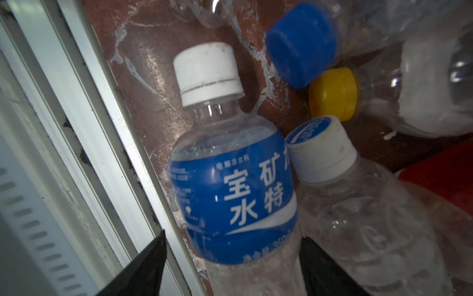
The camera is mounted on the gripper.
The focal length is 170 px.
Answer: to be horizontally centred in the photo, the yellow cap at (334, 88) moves left.
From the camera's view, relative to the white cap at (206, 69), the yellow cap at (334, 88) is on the right.
